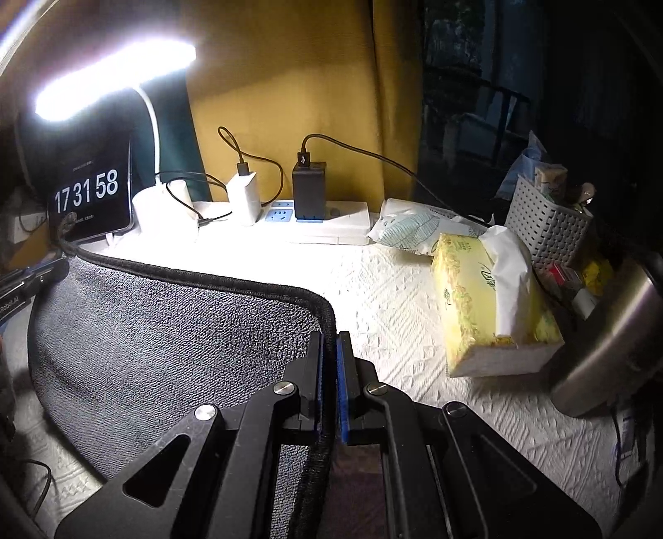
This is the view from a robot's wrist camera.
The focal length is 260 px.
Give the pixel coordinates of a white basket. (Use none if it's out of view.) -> (546,219)
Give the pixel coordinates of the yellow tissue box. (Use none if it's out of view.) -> (489,307)
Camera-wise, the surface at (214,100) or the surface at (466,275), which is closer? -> the surface at (466,275)
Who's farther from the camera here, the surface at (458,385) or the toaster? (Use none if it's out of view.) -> none
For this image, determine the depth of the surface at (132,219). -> 34.3cm
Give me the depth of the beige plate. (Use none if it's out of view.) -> none
